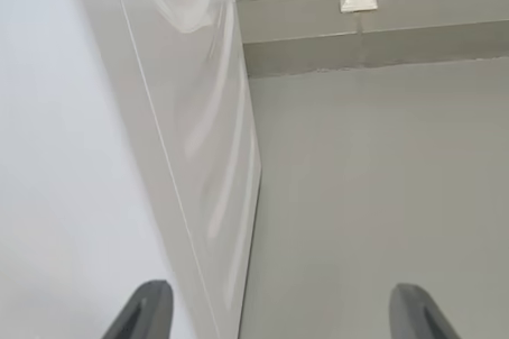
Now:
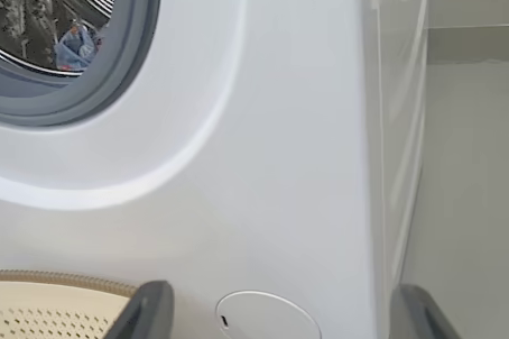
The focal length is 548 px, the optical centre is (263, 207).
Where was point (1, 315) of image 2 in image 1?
out of view
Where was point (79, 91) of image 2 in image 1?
out of view
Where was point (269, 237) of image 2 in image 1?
[67, 296]
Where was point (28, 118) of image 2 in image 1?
out of view
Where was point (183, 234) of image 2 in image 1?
out of view
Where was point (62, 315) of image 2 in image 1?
out of view
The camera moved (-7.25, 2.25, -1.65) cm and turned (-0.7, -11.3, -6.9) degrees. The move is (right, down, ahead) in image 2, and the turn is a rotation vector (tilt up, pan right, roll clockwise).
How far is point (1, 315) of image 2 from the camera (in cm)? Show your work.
Match in image 1: out of view, so can't triangulate
Depth by eye ≈ 57.8 cm
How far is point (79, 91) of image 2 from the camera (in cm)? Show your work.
Match in image 1: out of view, so can't triangulate
Depth by eye ≈ 41.7 cm
